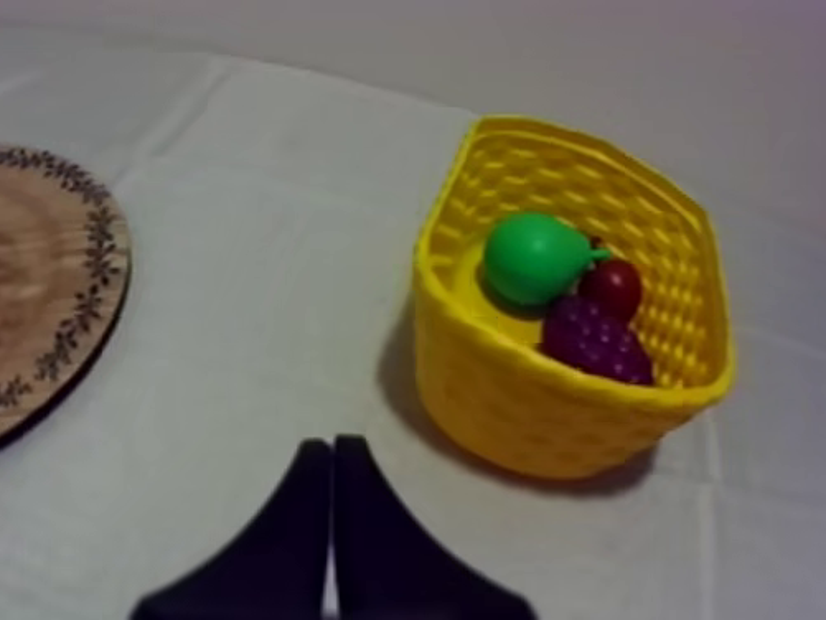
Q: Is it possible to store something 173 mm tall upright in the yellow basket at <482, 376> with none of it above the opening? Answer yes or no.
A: No.
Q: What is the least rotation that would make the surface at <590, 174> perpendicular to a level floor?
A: 5 deg.
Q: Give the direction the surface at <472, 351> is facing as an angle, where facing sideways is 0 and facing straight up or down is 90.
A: 9 deg.
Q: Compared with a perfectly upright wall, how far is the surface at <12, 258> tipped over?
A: 89 deg.
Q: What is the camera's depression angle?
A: 46 deg.
